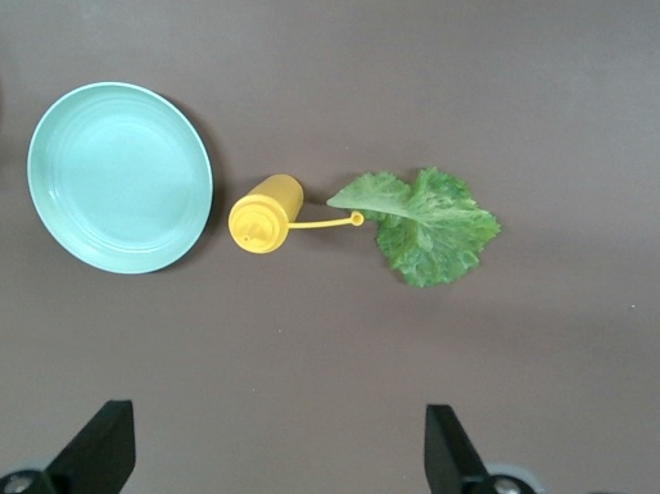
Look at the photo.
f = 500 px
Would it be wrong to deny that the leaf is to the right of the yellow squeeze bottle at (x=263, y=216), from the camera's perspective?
yes

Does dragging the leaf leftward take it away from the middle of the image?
no

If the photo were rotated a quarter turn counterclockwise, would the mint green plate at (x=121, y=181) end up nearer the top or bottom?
bottom

